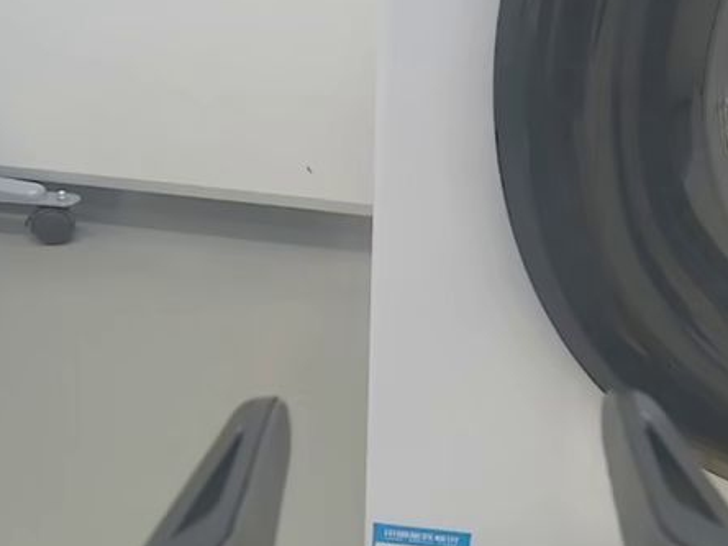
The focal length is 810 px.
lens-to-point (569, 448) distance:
412 millimeters.
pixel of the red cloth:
Can't see any red cloth.
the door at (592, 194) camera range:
317 millimeters.
